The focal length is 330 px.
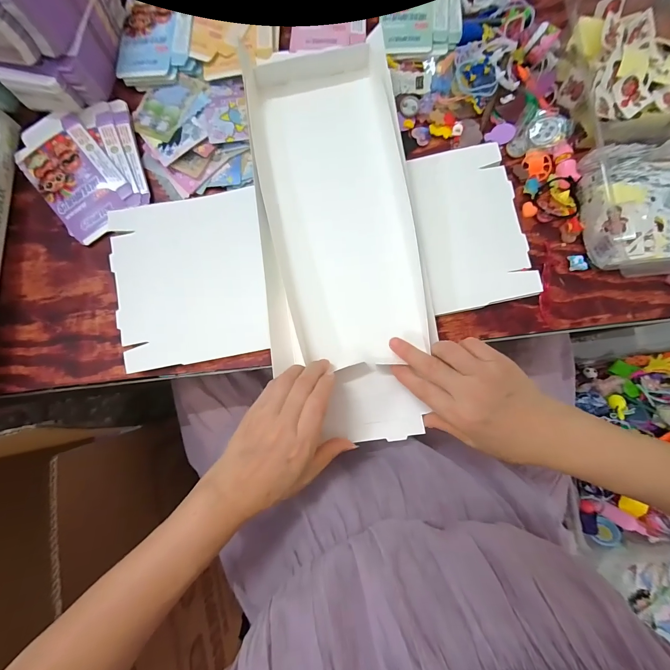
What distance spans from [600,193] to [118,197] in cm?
52.7

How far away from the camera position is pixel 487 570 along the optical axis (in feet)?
0.666

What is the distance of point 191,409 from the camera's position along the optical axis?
438 mm

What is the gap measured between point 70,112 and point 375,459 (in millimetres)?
525

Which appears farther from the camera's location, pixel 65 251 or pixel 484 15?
pixel 484 15

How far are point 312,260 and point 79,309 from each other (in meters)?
0.263

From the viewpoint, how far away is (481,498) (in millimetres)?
315

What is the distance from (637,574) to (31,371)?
973 mm

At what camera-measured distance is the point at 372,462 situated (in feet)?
1.190

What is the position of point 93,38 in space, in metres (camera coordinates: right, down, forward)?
(-0.259, -0.319, 0.351)

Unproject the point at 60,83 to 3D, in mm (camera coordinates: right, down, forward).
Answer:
(-289, -265, 344)

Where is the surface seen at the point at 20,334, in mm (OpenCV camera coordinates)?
(-342, -1, 355)

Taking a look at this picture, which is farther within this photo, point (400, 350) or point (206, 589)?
point (206, 589)

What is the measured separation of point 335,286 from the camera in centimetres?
35.1

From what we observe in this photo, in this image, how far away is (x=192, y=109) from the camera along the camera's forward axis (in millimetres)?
380

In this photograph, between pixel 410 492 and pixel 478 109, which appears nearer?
pixel 410 492

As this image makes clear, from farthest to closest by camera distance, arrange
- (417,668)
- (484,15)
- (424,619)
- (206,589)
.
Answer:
(206,589)
(484,15)
(424,619)
(417,668)

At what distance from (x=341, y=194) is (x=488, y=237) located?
6.83 inches

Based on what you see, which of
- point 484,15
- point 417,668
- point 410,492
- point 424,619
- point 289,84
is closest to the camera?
point 417,668

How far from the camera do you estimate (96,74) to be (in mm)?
362

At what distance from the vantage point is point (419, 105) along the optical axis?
15.26 inches

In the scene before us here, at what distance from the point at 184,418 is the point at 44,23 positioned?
1.449 feet

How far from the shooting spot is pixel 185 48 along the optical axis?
0.387 m
